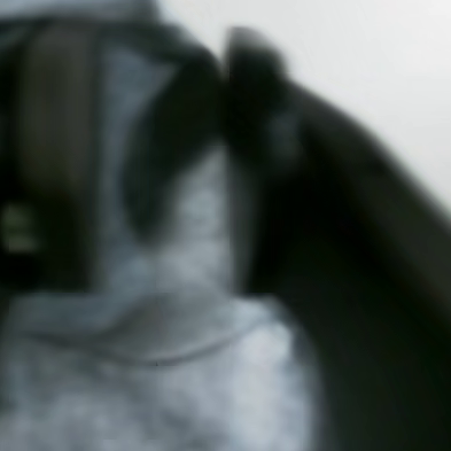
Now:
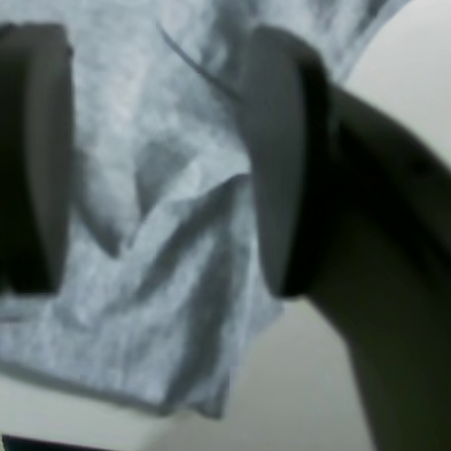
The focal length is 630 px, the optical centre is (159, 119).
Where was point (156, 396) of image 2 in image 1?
out of view
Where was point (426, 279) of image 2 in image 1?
on the gripper
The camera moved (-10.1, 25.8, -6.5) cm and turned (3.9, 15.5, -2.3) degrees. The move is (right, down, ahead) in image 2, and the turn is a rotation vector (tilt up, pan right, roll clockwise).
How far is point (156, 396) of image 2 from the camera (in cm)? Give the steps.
Same point in image 1: out of view, so can't triangulate
Depth: about 24.3 cm
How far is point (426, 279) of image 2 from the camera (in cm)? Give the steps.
Same point in image 1: it moves with the camera, so can't triangulate
Depth: about 6.8 cm
